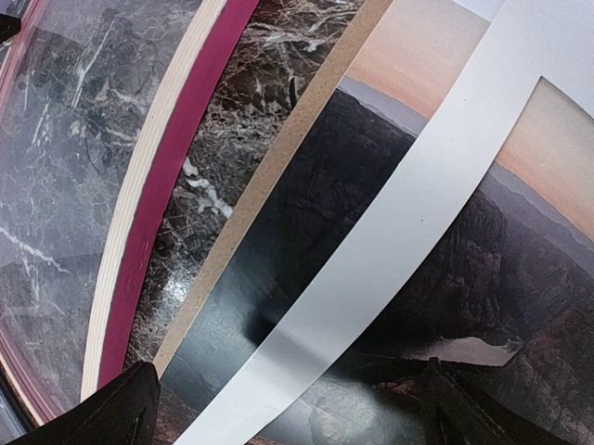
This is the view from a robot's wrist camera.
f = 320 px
**Question:** How far away from the viewer does the spot at pixel (355, 255) sit?
[a] 18.1 centimeters
[b] 10.6 centimeters
**Answer:** b

**Question:** How far does the camera sit from the spot at pixel (517, 324)?
[a] 4.3 centimeters
[b] 33.8 centimeters
[c] 17.0 centimeters
[d] 8.5 centimeters
**Answer:** d

**Question:** Is the spot at pixel (108, 428) further away from the camera than the spot at pixel (45, 84)?
[a] Yes
[b] No
**Answer:** b

**Question:** Let me check the distance from the spot at pixel (45, 84) to the spot at pixel (108, 428).
[a] 28.2 centimeters
[b] 161.8 centimeters
[c] 90.4 centimeters
[d] 50.5 centimeters
**Answer:** a

**Question:** From where the camera stands, is the spot at pixel (432, 168) or the spot at pixel (173, 135) closer?
[a] the spot at pixel (432, 168)
[b] the spot at pixel (173, 135)
**Answer:** a

**Question:** What's the 3D distance the spot at pixel (103, 325) to the spot at pixel (173, 135)?
[a] 3.3 centimeters
[b] 5.7 centimeters
[c] 10.0 centimeters
**Answer:** c

**Question:** how far away is the spot at pixel (103, 325) from the camera in this shot
[a] 122.6 centimeters
[b] 28.4 centimeters
[c] 59.0 centimeters
[d] 13.7 centimeters
**Answer:** d

